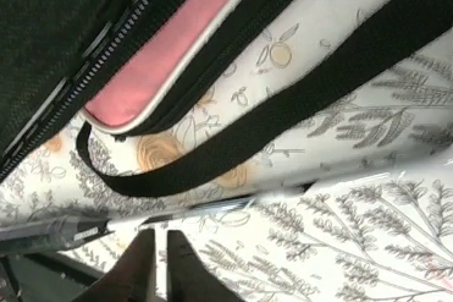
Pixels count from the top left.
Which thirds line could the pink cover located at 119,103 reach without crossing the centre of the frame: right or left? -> left
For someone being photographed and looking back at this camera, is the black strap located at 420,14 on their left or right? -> left
